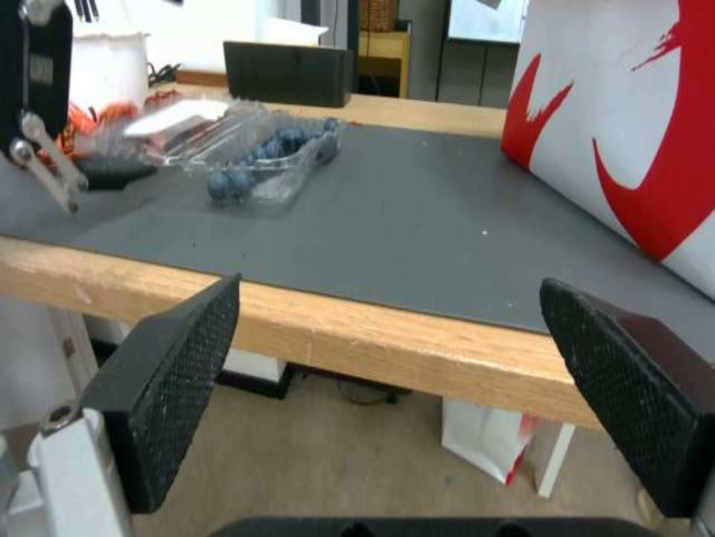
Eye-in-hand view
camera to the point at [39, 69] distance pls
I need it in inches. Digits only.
9.5
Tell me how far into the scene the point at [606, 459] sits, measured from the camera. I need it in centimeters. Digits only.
108.1
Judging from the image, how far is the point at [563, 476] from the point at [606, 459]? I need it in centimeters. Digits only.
16.7
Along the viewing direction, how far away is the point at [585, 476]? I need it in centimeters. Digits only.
103.8
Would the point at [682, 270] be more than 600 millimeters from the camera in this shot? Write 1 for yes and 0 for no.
0
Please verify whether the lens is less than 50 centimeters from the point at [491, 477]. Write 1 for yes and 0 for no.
0
